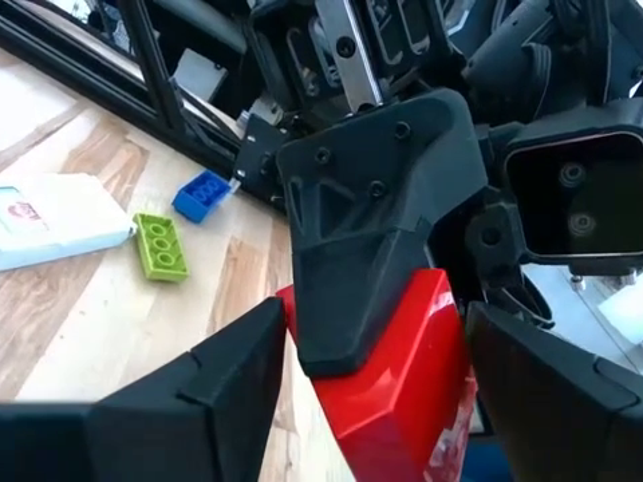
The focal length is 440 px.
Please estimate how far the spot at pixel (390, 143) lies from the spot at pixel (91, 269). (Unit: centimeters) 26.3cm
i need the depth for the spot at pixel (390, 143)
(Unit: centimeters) 12.5cm
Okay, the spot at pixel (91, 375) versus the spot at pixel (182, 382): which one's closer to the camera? the spot at pixel (182, 382)
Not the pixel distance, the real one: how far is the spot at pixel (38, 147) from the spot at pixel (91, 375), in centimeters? 21.4cm
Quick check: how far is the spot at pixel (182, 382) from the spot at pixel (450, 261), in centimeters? 11.5cm
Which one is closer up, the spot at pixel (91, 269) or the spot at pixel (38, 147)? the spot at pixel (91, 269)
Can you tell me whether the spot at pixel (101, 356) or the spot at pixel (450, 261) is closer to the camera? the spot at pixel (450, 261)
